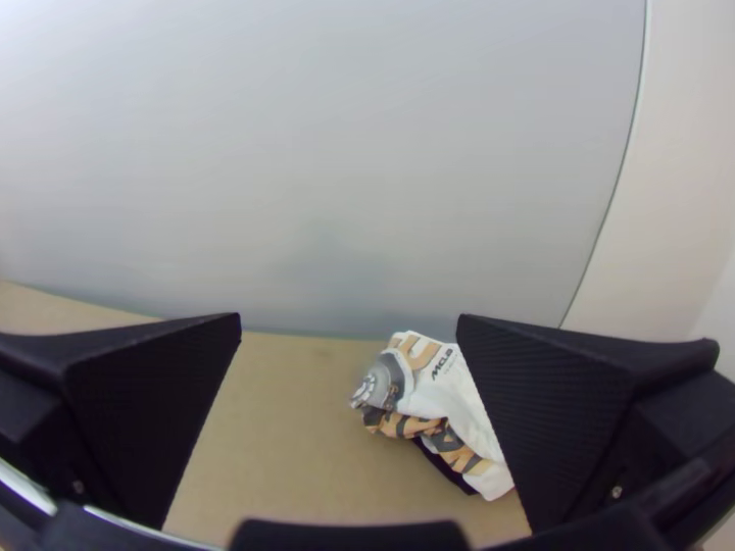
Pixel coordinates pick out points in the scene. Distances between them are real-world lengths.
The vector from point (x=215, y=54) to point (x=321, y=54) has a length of 6.3 in.
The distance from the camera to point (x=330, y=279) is 25.2 in.
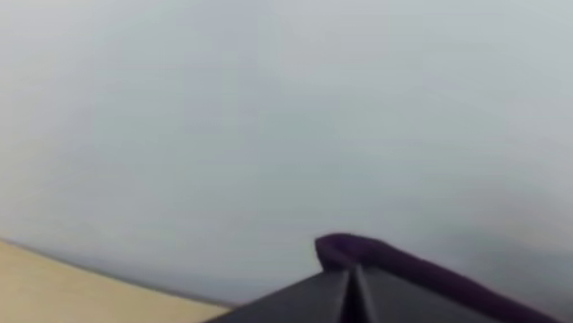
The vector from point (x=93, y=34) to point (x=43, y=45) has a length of 2.0 in.
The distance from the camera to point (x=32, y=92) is 13.0 in.
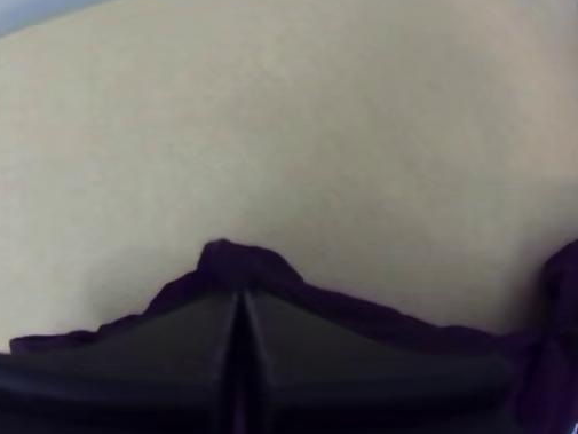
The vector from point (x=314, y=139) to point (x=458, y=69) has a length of 6.3 in.
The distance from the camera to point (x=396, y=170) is 11.0 in.
